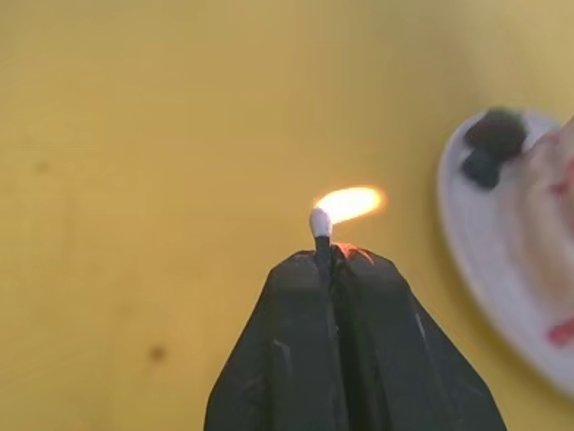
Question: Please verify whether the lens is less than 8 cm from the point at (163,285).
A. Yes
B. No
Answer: B

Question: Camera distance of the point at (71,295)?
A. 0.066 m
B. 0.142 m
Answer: B

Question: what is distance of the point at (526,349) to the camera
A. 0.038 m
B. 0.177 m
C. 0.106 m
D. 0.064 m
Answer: B

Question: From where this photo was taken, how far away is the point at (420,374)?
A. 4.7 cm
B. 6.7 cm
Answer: B

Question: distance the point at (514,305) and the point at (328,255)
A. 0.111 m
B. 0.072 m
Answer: A

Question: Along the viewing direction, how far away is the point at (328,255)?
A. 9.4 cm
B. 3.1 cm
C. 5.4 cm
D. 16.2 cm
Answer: A

